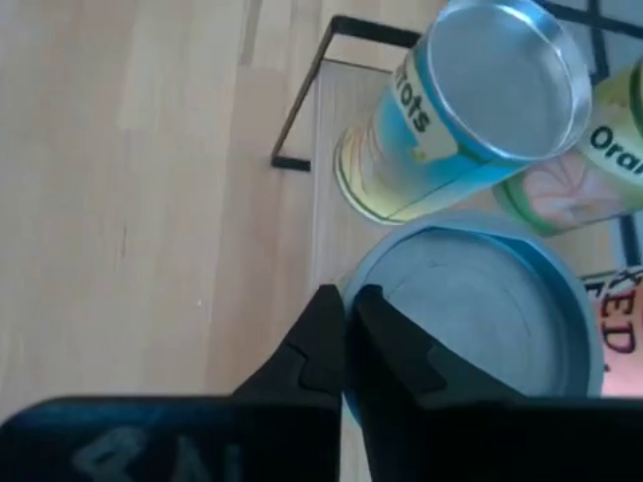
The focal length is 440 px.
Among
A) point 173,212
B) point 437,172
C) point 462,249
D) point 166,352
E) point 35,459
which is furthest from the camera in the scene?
point 173,212

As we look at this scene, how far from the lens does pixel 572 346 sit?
118 millimetres

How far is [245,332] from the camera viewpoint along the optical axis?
1.137ft

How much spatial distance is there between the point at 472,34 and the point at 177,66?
30.0 centimetres

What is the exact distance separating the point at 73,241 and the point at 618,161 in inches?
13.71

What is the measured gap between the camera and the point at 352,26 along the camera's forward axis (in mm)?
224

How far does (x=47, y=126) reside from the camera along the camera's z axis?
335mm

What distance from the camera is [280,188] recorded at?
0.385m

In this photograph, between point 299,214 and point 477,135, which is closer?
point 477,135

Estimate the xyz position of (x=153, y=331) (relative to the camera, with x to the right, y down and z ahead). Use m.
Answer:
(-0.130, 0.069, 0.325)

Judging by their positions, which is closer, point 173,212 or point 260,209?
point 173,212

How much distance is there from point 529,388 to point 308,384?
8.3cm

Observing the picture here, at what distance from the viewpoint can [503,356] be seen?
0.120 m

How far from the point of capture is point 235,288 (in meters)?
0.352

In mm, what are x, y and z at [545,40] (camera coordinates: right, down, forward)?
(87, -78, 172)

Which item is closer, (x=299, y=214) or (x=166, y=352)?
(x=166, y=352)

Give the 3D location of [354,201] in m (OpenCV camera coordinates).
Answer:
(0.017, -0.021, 0.233)

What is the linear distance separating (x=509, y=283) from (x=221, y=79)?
13.60 inches

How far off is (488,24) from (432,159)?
0.174ft

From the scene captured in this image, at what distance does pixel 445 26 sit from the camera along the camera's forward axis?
157mm

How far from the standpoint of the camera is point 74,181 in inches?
13.07

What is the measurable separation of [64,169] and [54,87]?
74 mm

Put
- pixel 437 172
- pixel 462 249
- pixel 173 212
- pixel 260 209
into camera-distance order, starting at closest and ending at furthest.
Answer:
pixel 462 249, pixel 437 172, pixel 173 212, pixel 260 209
